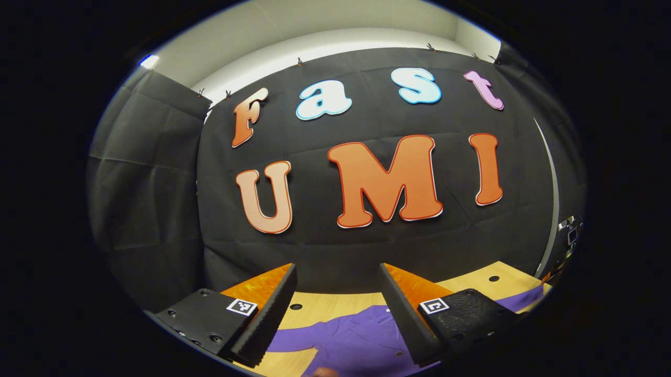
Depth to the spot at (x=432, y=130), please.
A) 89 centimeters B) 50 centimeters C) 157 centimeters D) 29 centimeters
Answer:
B) 50 centimeters
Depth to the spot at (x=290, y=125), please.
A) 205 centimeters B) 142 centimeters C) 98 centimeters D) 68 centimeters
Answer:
D) 68 centimeters
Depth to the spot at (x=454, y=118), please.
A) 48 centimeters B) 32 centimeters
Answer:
A) 48 centimeters
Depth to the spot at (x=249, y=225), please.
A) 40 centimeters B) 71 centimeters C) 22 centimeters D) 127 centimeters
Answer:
B) 71 centimeters
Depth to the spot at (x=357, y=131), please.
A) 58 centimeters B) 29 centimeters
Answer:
A) 58 centimeters
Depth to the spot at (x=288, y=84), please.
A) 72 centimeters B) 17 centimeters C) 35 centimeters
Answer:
A) 72 centimeters
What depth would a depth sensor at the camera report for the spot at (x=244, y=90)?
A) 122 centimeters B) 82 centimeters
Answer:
B) 82 centimeters
